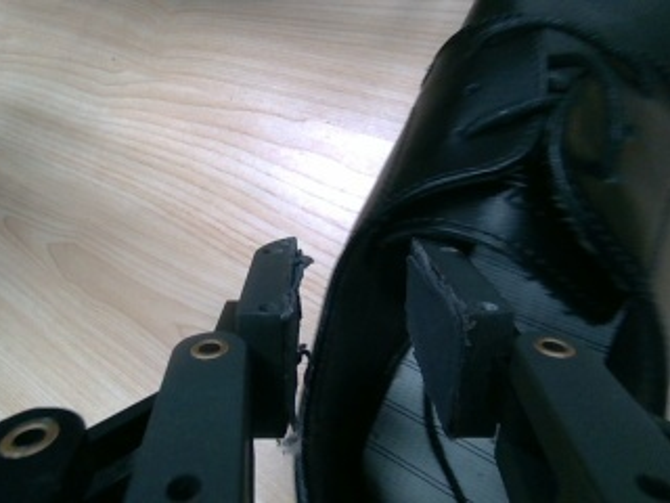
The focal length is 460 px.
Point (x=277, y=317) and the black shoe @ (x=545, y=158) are 0.07 metres apart.
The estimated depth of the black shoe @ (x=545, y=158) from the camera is 0.11 metres.
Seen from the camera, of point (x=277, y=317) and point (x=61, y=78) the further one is point (x=61, y=78).
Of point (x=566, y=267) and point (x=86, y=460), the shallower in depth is point (x=86, y=460).
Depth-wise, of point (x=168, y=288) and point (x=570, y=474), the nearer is point (x=570, y=474).
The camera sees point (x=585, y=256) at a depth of 0.11 metres.
